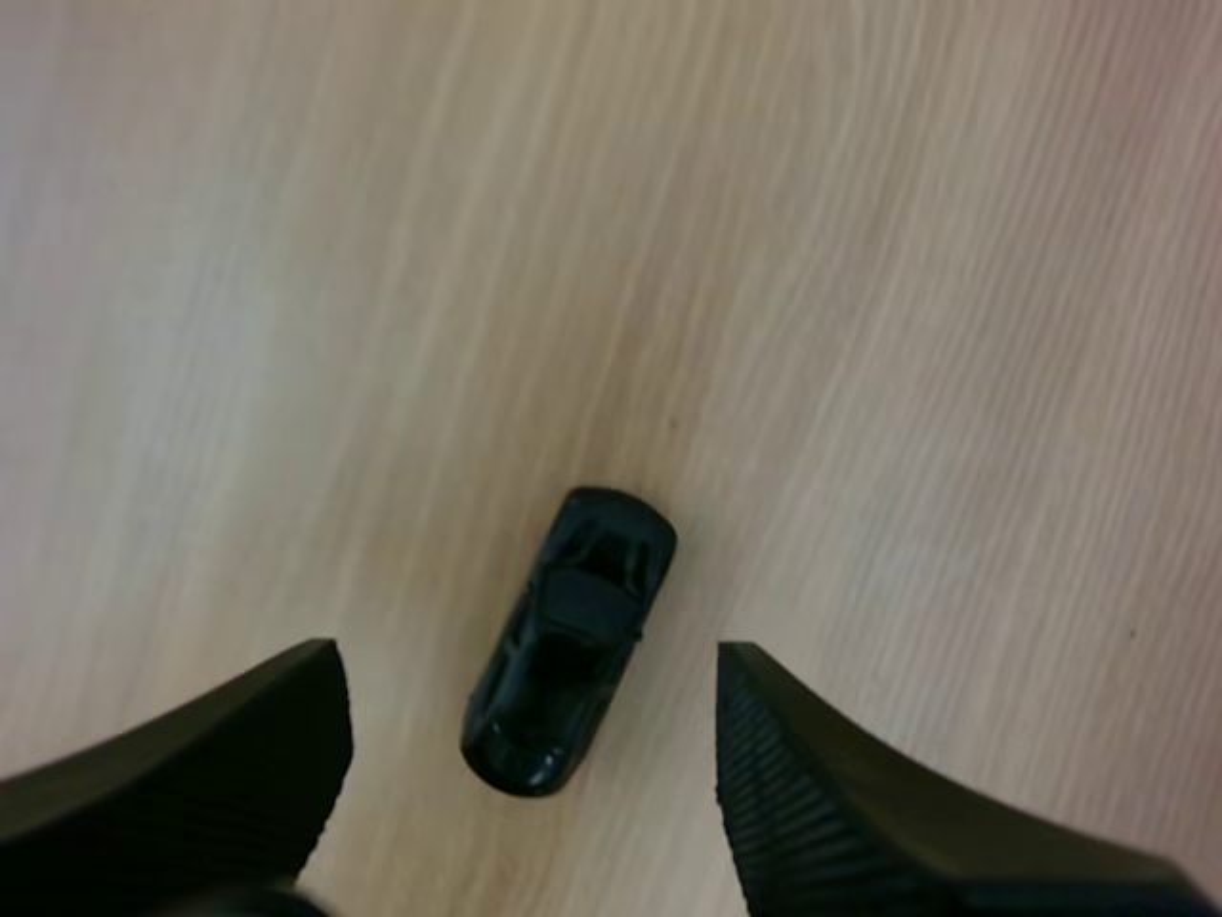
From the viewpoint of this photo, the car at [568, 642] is 16.0 centimetres away.
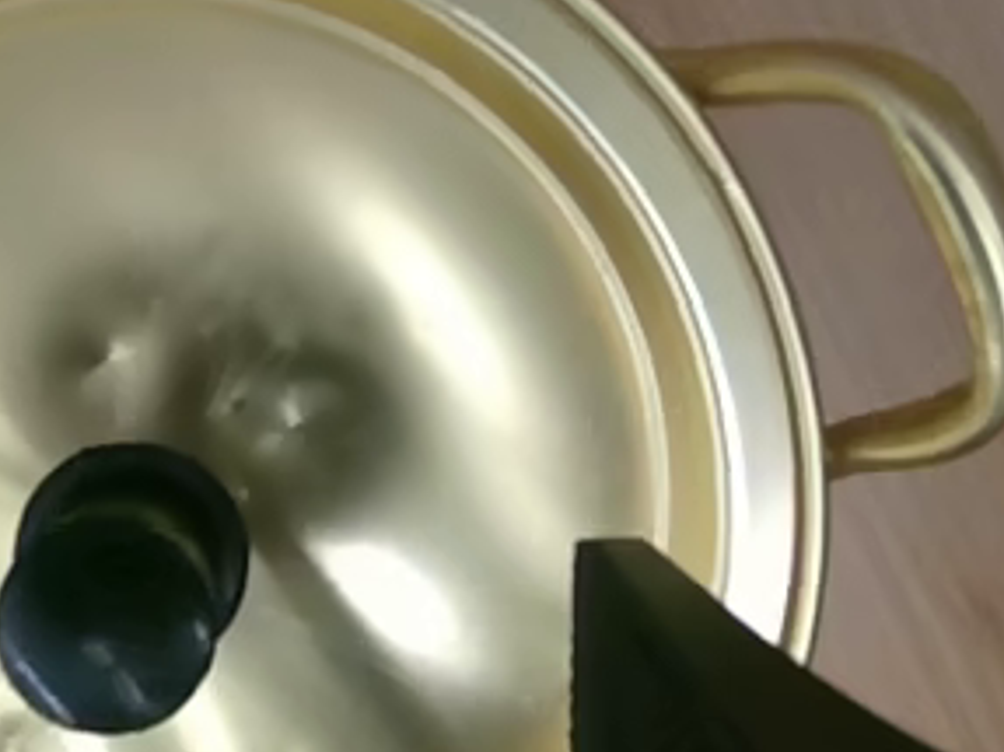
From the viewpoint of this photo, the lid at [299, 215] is 16.5 centimetres away.
